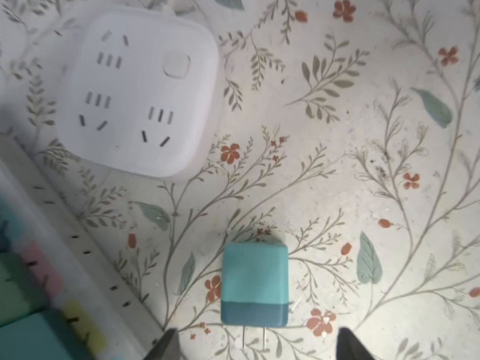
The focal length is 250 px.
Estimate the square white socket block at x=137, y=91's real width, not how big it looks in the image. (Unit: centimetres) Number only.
9.9
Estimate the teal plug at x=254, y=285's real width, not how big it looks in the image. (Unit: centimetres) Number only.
4.0
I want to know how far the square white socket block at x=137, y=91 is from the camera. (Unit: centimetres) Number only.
15.9
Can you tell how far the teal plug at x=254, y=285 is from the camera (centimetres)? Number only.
15.1
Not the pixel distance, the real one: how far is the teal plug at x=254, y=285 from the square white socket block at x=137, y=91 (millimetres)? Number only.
135
